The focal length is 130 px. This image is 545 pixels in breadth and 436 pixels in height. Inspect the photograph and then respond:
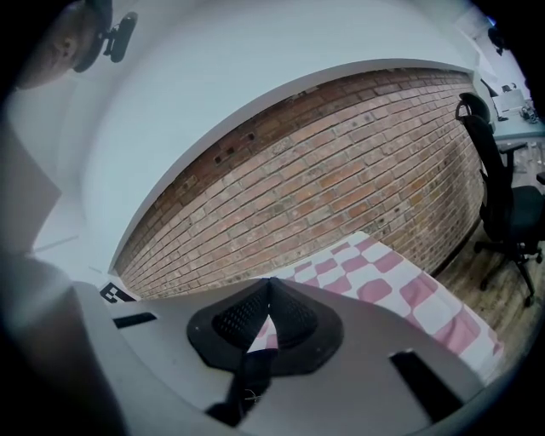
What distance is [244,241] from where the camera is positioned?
0.63m

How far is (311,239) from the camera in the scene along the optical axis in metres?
0.58

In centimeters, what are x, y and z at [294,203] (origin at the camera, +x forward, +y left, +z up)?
(55.9, -9.2, 5.5)

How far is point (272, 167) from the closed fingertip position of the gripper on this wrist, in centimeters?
51.3

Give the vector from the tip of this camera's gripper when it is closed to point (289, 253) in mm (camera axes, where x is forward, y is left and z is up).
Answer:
(497, -84, -125)

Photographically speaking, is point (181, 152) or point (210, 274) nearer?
point (181, 152)

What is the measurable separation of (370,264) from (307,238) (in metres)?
0.29

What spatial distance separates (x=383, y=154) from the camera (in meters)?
0.46

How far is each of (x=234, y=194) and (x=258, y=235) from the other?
22.5cm

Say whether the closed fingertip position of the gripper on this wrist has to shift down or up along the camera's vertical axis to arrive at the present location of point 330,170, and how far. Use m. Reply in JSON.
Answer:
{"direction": "up", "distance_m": 0.250}

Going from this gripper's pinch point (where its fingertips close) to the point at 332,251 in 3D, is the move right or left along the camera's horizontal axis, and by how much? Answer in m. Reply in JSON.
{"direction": "right", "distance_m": 0.257}

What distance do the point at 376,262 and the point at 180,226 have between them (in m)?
0.94

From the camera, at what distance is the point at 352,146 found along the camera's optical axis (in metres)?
0.48

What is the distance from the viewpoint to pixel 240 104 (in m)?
0.38

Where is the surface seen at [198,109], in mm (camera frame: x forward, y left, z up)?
(402, 311, 448)

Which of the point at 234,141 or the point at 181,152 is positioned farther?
the point at 234,141

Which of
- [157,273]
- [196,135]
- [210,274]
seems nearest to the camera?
[196,135]

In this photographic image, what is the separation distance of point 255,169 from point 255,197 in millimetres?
127

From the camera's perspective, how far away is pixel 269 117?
50.1 cm

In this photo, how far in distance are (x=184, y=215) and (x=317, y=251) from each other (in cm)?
74.2

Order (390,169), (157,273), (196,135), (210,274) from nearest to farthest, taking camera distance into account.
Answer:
(196,135)
(390,169)
(210,274)
(157,273)

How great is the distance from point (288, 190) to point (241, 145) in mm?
303

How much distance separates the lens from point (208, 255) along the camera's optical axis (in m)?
0.68

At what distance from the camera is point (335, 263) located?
0.43 meters

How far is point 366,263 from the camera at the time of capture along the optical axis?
0.34m

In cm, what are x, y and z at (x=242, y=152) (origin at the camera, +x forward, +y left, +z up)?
(54.9, 14.2, 29.3)
